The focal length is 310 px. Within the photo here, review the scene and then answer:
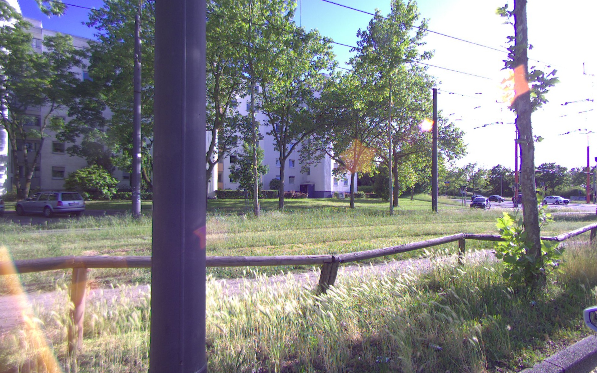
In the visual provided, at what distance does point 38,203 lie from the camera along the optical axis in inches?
699

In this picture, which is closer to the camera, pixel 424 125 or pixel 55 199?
pixel 55 199

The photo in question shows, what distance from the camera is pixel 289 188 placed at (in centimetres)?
5291

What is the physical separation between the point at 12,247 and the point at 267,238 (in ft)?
19.4

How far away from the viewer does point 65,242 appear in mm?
7810

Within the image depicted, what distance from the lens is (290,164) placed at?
53.2 m

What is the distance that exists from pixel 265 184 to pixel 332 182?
1469 centimetres

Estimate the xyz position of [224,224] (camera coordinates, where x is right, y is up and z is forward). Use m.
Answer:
(-2.73, -1.35, 11.34)

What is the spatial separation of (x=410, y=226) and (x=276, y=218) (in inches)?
203

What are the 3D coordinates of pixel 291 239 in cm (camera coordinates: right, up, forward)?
(-20, -145, 870)

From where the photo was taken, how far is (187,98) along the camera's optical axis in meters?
1.94

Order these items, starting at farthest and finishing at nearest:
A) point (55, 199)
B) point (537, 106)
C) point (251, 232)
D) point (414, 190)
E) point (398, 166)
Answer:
1. point (414, 190)
2. point (398, 166)
3. point (55, 199)
4. point (251, 232)
5. point (537, 106)

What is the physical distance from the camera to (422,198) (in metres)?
57.9

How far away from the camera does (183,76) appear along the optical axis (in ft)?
6.11

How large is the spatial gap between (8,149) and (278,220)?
3489 cm

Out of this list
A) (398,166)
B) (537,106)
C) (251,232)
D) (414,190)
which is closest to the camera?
(537,106)

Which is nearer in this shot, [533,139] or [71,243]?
[533,139]

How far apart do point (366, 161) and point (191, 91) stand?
1665 inches

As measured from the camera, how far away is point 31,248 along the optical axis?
6.43m

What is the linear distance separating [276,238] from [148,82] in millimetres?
6873

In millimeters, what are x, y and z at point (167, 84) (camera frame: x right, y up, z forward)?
(-772, 578, 1828)

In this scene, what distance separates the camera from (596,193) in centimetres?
2327

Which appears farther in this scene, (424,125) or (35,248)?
(424,125)
